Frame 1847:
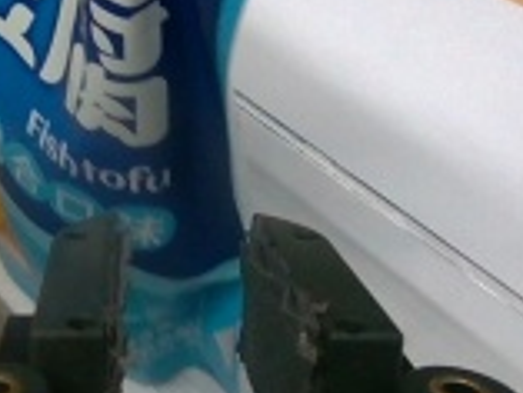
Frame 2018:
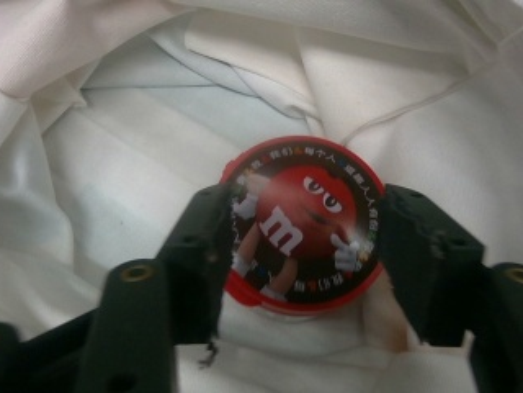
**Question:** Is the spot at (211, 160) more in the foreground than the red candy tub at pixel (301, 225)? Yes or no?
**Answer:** no

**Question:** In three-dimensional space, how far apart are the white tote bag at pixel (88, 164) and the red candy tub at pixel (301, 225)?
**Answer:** 5.6 in

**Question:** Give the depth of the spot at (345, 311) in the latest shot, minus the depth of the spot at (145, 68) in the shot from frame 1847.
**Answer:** 2.0 in

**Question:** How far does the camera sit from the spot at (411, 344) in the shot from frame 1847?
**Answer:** 10.1 in

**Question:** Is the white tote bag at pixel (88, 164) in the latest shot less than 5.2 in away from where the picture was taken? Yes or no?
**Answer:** no

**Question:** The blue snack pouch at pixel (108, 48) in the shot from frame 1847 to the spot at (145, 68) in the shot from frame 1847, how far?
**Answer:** 0.3 in

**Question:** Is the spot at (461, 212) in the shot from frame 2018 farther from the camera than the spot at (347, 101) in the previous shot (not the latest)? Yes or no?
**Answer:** no

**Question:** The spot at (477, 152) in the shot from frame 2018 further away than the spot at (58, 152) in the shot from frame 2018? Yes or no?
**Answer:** no

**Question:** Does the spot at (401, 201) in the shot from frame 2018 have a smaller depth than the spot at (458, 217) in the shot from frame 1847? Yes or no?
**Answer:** yes

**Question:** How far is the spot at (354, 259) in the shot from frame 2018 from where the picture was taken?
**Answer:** 5.0 in

